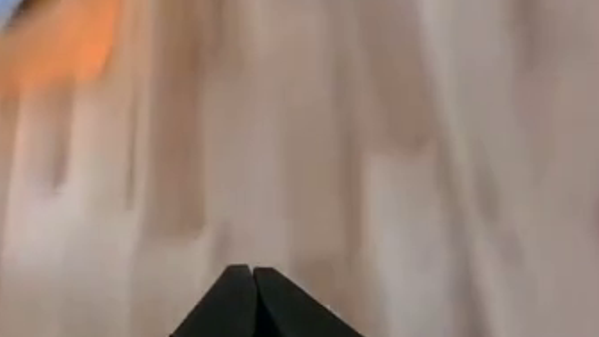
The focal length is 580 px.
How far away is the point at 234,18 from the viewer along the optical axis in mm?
377

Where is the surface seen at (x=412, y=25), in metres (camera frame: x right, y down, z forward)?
(0.062, -0.081, 0.348)

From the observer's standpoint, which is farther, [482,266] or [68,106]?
[68,106]

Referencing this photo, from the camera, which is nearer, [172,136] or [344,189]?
[344,189]

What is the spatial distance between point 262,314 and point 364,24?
29.3 cm

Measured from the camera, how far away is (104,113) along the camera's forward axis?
36.6 cm

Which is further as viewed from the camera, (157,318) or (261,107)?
(261,107)

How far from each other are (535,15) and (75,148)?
0.276 meters

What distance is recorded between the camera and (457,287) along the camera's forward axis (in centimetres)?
27.9

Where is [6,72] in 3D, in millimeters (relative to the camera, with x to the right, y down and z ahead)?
(-200, -67, 373)

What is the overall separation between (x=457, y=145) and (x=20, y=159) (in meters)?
0.269

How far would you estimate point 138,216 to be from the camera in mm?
327

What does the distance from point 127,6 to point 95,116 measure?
91 millimetres

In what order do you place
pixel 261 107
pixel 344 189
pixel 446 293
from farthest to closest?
pixel 261 107 → pixel 344 189 → pixel 446 293

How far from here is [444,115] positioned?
1.048ft

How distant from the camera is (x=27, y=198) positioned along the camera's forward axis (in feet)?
1.140

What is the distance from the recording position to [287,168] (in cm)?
32.3

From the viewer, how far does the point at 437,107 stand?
1.055 ft

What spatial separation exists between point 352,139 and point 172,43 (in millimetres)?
142

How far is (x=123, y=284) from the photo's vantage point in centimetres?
31.0

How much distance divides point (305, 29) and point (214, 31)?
6.0cm

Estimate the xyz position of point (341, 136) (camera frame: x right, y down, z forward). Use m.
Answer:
(0.022, -0.017, 0.326)

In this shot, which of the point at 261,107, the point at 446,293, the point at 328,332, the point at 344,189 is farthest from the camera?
the point at 261,107
